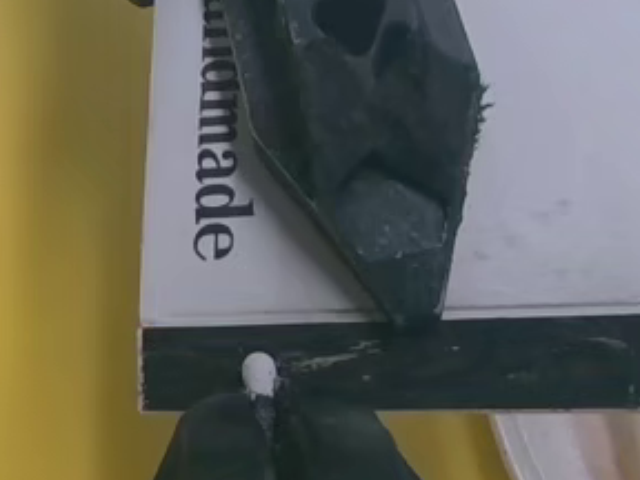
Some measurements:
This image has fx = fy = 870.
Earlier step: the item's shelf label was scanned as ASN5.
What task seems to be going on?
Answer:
The gripper seems to be handling a flat white item with printed lettering, though the exact goal isn't clear.
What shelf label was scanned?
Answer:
The scanned shelf label was ASN5.
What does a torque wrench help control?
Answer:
A torque wrench helps control how tightly a bolt or nut is fastened.
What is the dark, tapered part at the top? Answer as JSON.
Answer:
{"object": "gripper finger"}
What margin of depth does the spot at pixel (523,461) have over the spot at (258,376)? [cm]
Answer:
9.6 centimeters
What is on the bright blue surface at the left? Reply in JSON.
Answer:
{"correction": "The surface at the left is yellow, not blue, and nothing is clearly visible on its plain part."}
